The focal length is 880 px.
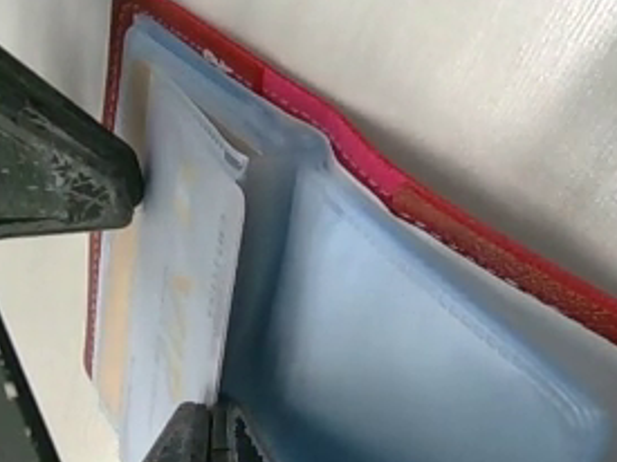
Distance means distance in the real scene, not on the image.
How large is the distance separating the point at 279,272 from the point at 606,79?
6.0 centimetres

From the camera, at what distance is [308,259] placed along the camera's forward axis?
0.134 meters

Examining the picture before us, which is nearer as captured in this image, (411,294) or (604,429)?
(604,429)

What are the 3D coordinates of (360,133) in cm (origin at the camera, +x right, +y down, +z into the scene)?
(0.7, -1.4, 13.5)

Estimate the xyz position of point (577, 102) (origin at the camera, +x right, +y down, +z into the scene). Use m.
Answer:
(0.030, -0.014, 0.104)

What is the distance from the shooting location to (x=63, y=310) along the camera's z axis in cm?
25.6

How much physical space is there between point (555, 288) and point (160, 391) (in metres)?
0.089

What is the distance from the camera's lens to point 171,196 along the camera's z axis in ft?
0.524

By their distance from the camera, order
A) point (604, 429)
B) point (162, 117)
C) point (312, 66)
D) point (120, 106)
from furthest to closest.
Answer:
point (120, 106)
point (162, 117)
point (312, 66)
point (604, 429)

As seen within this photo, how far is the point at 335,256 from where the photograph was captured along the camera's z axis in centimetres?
12.8

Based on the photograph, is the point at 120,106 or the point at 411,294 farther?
the point at 120,106

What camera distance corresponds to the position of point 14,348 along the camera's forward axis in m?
0.315

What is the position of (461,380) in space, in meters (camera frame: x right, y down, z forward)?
(0.018, 0.018, 0.108)

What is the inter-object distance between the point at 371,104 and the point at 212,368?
50 mm

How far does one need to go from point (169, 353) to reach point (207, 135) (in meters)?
0.044

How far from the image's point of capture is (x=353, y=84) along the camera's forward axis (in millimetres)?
135

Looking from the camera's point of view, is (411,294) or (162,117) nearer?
(411,294)

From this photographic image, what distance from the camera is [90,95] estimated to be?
0.218 m

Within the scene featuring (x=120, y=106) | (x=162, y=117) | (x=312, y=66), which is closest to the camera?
(x=312, y=66)

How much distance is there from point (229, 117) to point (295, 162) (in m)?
0.016

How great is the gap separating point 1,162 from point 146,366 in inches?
1.94

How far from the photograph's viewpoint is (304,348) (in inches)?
5.36

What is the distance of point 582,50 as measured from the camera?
10.3 centimetres
